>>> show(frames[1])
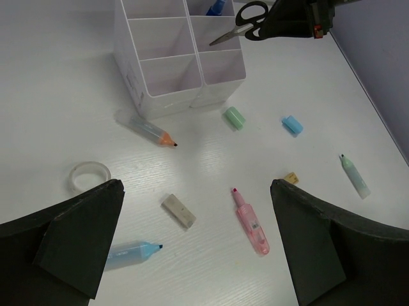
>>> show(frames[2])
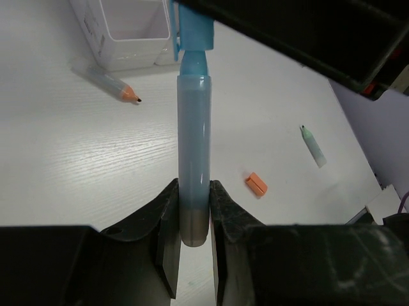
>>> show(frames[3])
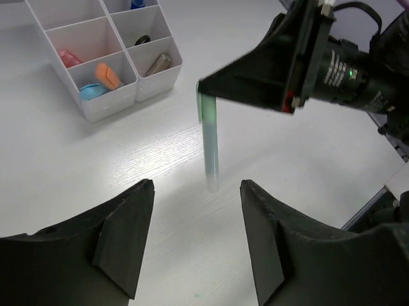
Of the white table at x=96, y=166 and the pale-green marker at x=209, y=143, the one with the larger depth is the white table.
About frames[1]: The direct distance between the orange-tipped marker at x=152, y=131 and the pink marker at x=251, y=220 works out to 21.3 centimeters.
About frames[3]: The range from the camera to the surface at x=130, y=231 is 10.8 centimeters.
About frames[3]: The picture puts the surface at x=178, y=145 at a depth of 46.5 centimeters.
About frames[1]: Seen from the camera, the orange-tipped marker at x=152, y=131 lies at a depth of 39.6 centimeters.
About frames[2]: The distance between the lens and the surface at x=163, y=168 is 37.0 centimeters.
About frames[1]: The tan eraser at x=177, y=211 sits 36.7 centimeters from the camera.
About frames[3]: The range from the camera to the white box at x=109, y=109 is 42.3 centimeters.
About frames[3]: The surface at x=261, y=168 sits 50.4 centimeters from the camera.
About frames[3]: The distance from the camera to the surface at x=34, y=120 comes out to 39.9 centimeters.
